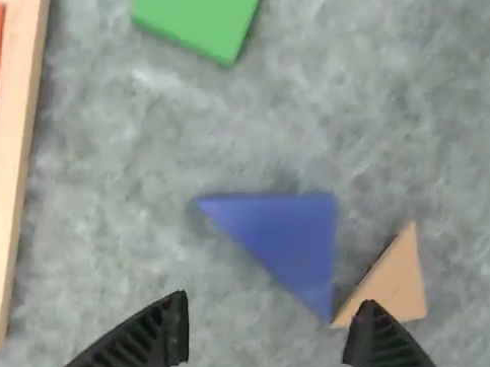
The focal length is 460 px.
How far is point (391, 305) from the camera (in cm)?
16.8
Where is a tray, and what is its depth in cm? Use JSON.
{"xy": [11, 195], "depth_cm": 14.6}
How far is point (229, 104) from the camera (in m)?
0.15
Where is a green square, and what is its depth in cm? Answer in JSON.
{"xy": [199, 19], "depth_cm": 14.1}
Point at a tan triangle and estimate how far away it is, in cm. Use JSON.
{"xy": [392, 279], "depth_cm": 16.8}
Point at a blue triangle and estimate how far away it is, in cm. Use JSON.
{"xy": [279, 239], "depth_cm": 16.0}
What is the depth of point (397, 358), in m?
0.10
